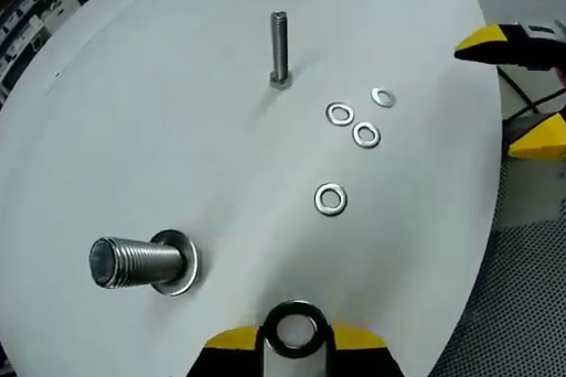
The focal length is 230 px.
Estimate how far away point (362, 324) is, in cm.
12.4
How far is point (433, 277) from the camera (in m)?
0.128
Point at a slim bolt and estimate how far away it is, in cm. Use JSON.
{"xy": [280, 77], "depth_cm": 14.0}
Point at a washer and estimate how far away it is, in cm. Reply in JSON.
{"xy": [327, 209], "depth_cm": 13.4}
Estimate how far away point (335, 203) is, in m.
0.134
